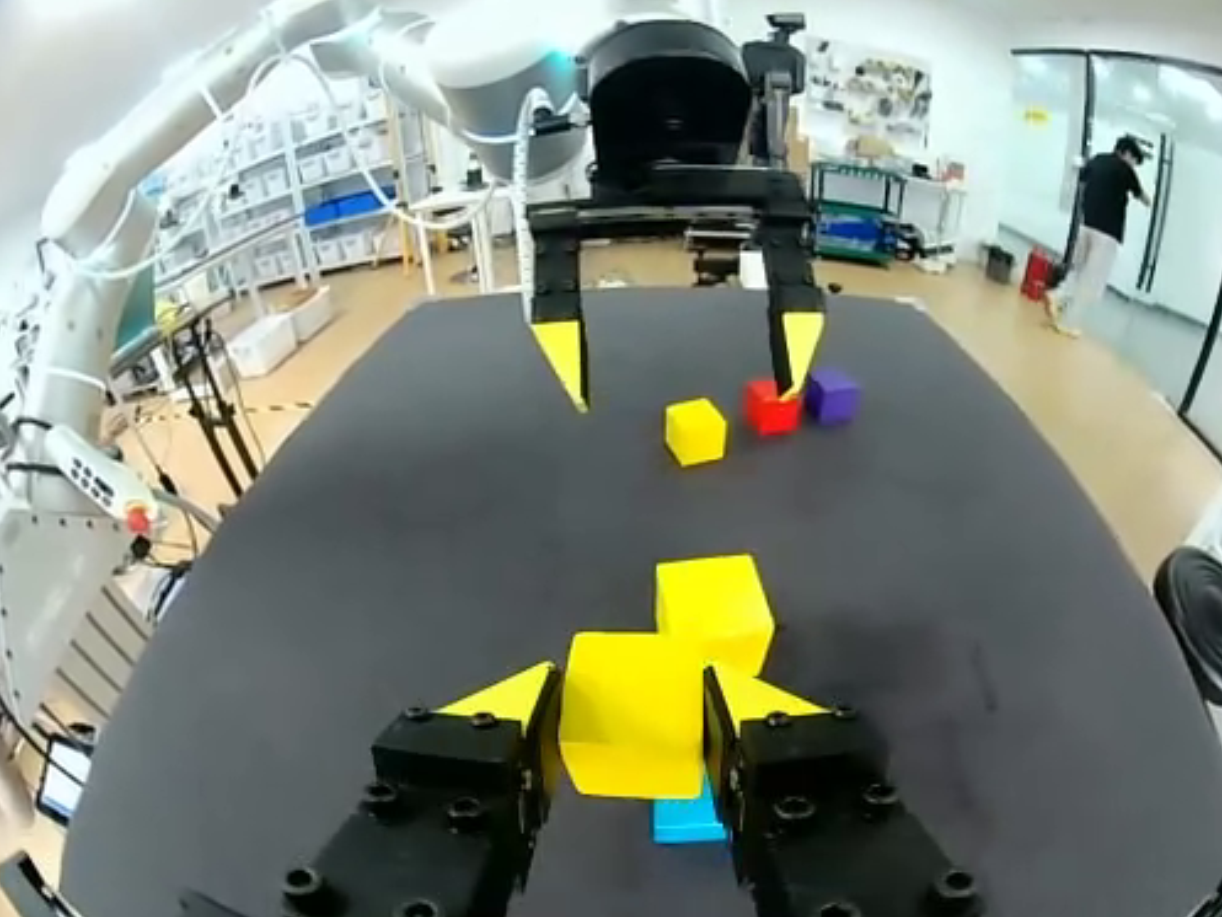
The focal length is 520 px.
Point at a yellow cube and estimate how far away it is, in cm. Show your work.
Location: (714, 608)
Edge pixels: (657, 615), (770, 615)
Span in the image = 770 − 657 = 113 px
Physical span ≈ 3.3 cm
Depth = focal length × physical span / span in the image = 520 × 3.3 / 113 = 15.2 cm
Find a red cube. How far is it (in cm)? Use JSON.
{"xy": [773, 414], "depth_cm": 36.5}
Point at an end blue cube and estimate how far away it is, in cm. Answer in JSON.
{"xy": [679, 819], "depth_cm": 14.9}
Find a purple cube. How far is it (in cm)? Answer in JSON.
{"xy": [827, 394], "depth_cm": 37.0}
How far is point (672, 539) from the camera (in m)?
0.292
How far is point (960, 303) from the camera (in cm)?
296.6
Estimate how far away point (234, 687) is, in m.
0.197
